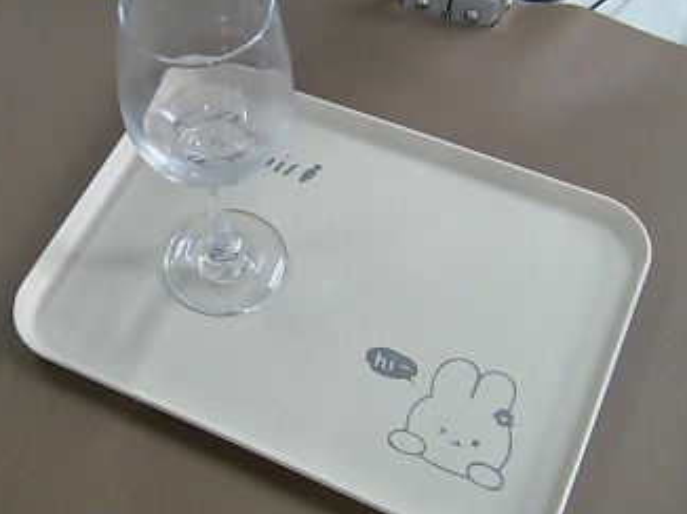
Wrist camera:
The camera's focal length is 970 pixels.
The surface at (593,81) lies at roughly six hundred twenty-five millimetres from the camera.
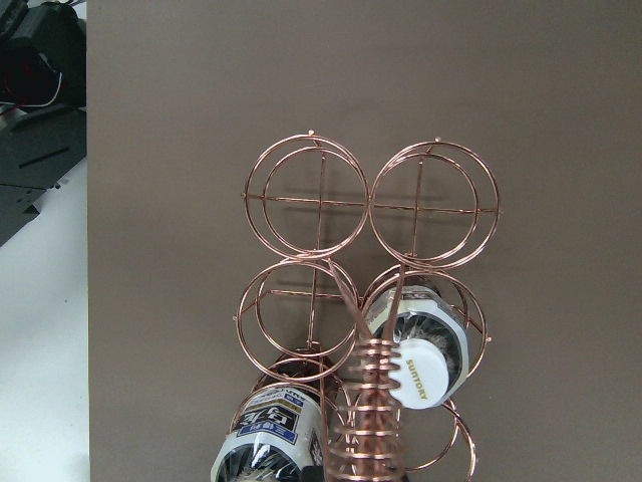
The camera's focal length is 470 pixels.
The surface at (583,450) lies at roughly four hundred thirty-eight millimetres from the camera.
